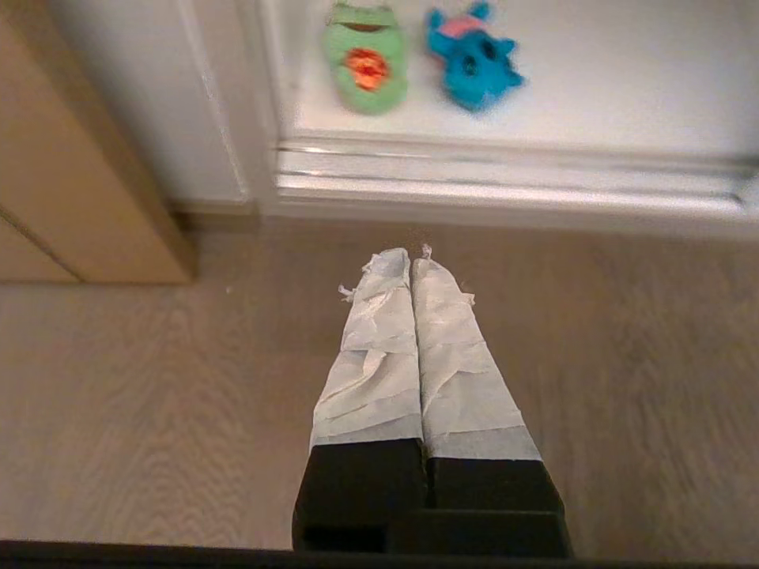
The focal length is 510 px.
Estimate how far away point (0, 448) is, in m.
0.659
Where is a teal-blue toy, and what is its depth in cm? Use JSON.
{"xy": [480, 76], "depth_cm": 73.7}
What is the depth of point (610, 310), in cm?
75.2
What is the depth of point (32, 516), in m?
0.629
